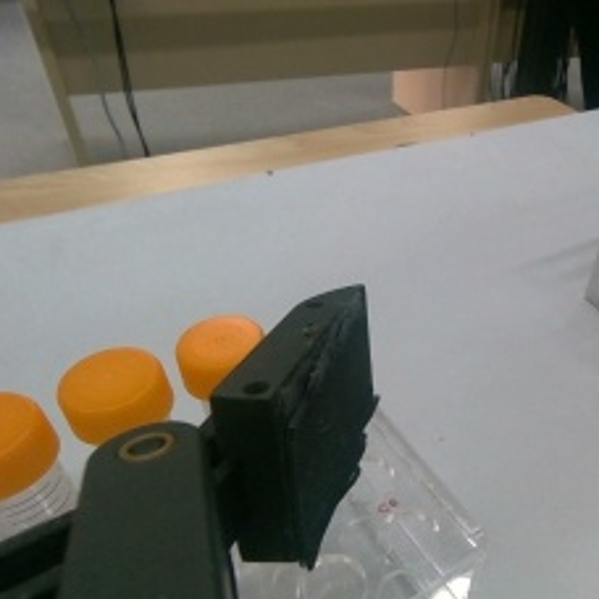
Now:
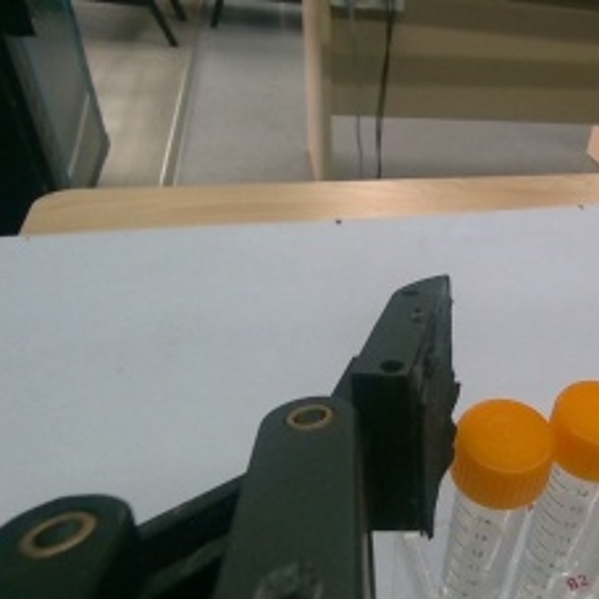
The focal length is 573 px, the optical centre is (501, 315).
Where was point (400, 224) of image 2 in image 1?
[28, 229]
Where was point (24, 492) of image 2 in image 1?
out of view
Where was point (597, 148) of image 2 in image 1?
[402, 94]
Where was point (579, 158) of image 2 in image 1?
[385, 107]
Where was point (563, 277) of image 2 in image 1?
[229, 256]
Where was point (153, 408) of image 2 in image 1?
out of view
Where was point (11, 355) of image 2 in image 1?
out of view
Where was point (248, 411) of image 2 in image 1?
out of view
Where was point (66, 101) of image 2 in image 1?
out of view
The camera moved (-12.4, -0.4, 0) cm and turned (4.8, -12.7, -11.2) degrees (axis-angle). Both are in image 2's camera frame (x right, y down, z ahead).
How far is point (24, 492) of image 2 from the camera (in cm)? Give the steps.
In image 1: out of view, so can't triangulate
Depth ≈ 21.5 cm
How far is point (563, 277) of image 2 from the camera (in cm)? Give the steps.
In image 1: (229, 256)
Lens distortion: small
Without the rotation = (229, 256) rotated by (-4.8, 12.7, 11.2) degrees = (383, 271)
Shift in x = 383 - 563 = -180 px
Pixels from centre = 383 - 501 = -118 px
Depth = (focal length × move right - pixels from centre × move ahead) / shift = (573 × (-12.4) - (-118) × 0) / (-180) = (-7105.2 - 0) / (-180) = -7105.2 / (-180) = 39.5 cm
